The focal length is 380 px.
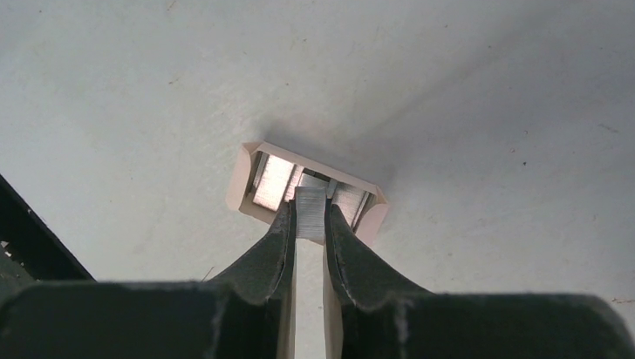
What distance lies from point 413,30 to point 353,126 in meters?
0.044

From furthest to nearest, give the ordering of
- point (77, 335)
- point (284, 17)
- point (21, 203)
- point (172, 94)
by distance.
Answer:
point (21, 203), point (172, 94), point (284, 17), point (77, 335)

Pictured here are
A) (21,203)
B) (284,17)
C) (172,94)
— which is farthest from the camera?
(21,203)

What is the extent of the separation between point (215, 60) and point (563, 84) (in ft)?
0.446

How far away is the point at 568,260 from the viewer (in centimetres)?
16.4

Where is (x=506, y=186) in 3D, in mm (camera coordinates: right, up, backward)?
(78, -3, -156)

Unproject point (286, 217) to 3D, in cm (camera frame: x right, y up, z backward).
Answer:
(-1.0, -1.2, -12.2)

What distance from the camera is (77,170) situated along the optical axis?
0.190 meters

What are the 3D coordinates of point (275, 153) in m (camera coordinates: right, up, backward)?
(-0.018, 0.011, -0.161)

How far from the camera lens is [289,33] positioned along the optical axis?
0.480 feet

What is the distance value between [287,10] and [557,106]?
10.9cm

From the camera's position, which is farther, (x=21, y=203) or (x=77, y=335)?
(x=21, y=203)

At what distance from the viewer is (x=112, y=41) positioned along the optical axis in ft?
0.524

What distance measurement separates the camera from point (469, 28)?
0.444ft

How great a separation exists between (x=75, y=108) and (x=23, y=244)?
10.5 cm

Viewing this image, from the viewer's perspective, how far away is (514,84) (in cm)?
14.0

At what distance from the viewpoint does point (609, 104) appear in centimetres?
13.7

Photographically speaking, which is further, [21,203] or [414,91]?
[21,203]

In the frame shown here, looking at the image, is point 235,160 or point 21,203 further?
point 21,203

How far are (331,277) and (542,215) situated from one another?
12.2cm

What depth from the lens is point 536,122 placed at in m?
0.144

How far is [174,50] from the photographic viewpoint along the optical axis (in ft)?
0.515

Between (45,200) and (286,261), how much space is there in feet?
0.589
